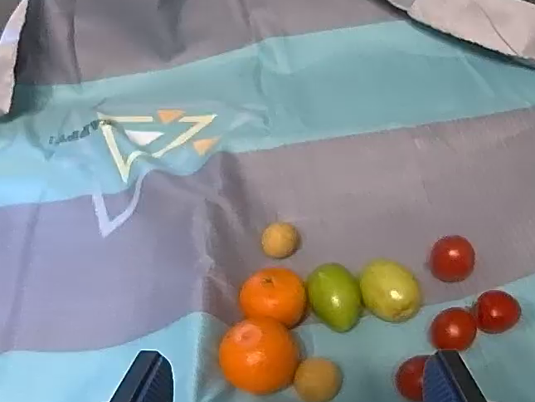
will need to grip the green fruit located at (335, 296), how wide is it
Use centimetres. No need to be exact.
4 cm, roughly.

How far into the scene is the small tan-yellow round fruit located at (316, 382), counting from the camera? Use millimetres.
Approximately 280 mm.

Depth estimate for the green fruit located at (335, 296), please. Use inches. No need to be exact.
Depth: 12 in.

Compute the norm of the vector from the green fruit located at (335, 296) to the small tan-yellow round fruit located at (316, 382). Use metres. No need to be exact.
0.06 m

